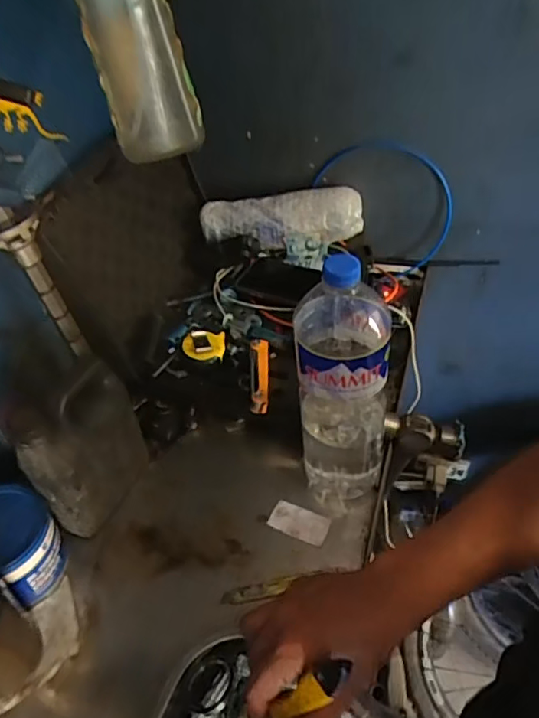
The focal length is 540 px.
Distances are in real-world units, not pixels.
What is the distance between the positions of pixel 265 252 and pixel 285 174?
13.0 cm

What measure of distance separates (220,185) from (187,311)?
0.272 meters

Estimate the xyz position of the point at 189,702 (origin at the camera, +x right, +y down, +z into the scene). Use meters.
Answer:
(-0.072, 0.308, 0.483)

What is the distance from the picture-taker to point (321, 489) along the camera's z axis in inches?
24.82

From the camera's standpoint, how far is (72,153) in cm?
65.2

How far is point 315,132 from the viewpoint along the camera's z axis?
789 millimetres

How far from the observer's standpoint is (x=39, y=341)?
0.653 meters

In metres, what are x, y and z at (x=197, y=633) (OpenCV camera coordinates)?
(-0.074, 0.282, 0.554)

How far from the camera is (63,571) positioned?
0.584 m

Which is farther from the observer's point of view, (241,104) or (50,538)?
(241,104)

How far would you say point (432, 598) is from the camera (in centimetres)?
40.2

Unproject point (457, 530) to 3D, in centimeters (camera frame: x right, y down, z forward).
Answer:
(14.6, 13.3, 41.9)

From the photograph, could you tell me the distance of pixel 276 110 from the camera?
769 mm

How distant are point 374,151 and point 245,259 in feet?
0.811

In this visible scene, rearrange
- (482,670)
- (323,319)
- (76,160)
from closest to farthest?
1. (323,319)
2. (76,160)
3. (482,670)

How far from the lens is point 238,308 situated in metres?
0.779

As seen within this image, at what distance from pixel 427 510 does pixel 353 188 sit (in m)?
0.771

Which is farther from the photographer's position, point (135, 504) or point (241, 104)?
point (241, 104)

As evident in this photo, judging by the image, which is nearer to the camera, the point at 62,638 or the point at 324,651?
the point at 324,651

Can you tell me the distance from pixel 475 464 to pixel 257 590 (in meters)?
0.817

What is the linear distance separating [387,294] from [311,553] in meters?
0.428

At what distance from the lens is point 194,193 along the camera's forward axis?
878 millimetres

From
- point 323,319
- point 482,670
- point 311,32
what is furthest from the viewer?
point 482,670
